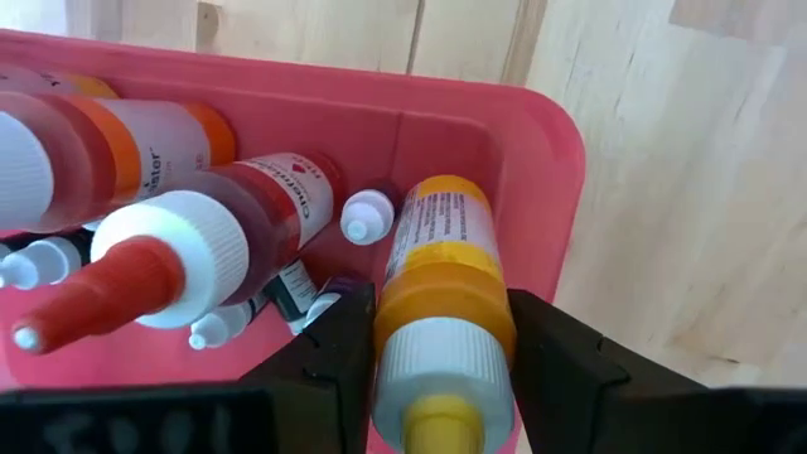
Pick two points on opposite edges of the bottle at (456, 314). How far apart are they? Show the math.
Real size: about 2.9 cm
Opposite edges: (377, 313), (511, 315)
Apparent size = sqrt((511 - 377)^2 + (315 - 313)^2) = 134 px
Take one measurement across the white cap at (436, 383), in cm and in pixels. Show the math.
Real size: about 2.5 cm
Opposite edges: (376, 383), (510, 385)
Apparent size = sqrt((510 - 376)^2 + (385 - 383)^2) = 134 px
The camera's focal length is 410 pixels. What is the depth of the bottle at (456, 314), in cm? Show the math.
Distance from the camera = focal length * real size / apparent size = 410 * 2.9 / 134 = 8.9 cm
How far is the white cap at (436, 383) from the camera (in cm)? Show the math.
Distance from the camera = focal length * real size / apparent size = 410 * 2.5 / 134 = 7.6 cm
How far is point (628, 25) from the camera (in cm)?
14.7
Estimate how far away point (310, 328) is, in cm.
7.6
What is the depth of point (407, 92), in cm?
16.0
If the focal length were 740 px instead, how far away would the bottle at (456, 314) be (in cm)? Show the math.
Distance from the camera = focal length * real size / apparent size = 740 * 2.9 / 134 = 16.0 cm
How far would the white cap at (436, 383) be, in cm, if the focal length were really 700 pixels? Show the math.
Distance from the camera = focal length * real size / apparent size = 700 * 2.5 / 134 = 13.1 cm
